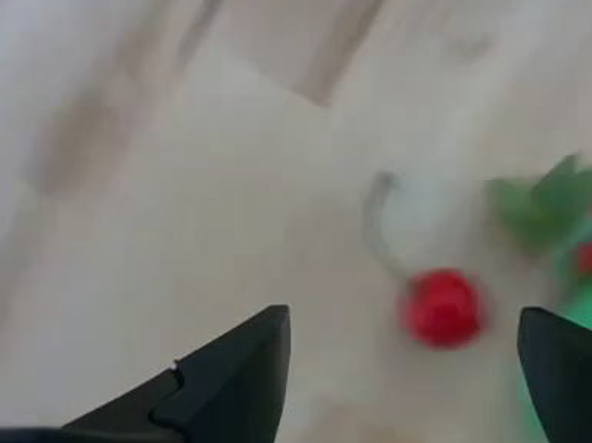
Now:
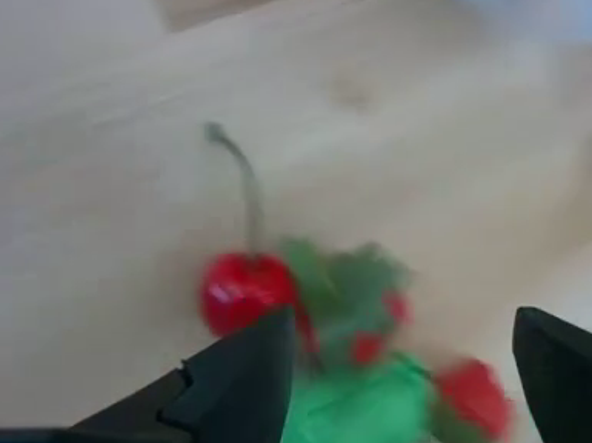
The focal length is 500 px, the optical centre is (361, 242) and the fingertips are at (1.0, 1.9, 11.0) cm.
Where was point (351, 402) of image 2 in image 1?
out of view
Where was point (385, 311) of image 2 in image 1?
out of view
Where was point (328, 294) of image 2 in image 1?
[542, 221]
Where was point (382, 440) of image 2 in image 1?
out of view
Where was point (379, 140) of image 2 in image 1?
[517, 64]
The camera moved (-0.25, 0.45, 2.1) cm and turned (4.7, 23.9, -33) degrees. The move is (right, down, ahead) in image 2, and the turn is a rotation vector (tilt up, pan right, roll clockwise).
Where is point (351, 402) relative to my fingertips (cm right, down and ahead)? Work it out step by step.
Same point in image 1: out of view, so can't triangulate
Depth by eye ≈ 14.4 cm
Right of the camera = (x - centre x) · depth / focal length = (351 - 361) · 14.4 / 500 = -0.3 cm
Down from the camera = (y - centre y) · depth / focal length = (402 - 242) · 14.4 / 500 = 4.6 cm
Offset = (right, down, depth) - fingertips = (-0.3, 4.6, 14.4) - (1.0, 1.9, 11.0) = (-1.3, 2.7, 3.4) cm
Would closing now pinch that exact spot? no
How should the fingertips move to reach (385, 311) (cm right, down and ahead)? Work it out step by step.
Same point in image 1: out of view, so can't triangulate
Depth by eye ≈ 15.1 cm
Right of the camera = (x - centre x) · depth / focal length = (385 - 361) · 15.1 / 500 = 0.7 cm
Down from the camera = (y - centre y) · depth / focal length = (311 - 242) · 15.1 / 500 = 2.1 cm
Offset = (right, down, depth) - fingertips = (0.7, 2.1, 15.1) - (1.0, 1.9, 11.0) = (-0.3, 0.2, 4.1) cm
Would closing now pinch that exact spot? no
